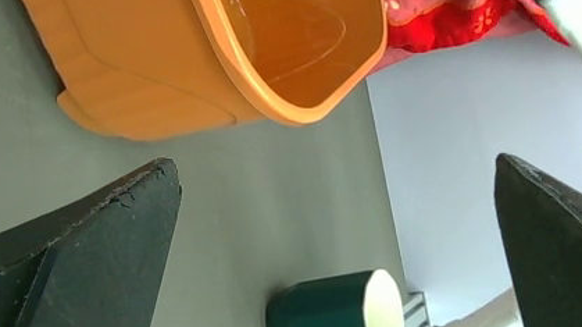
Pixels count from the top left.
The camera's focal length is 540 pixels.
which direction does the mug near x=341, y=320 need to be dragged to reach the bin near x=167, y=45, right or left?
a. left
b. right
a
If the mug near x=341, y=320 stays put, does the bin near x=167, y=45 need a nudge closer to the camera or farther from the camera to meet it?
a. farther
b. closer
a
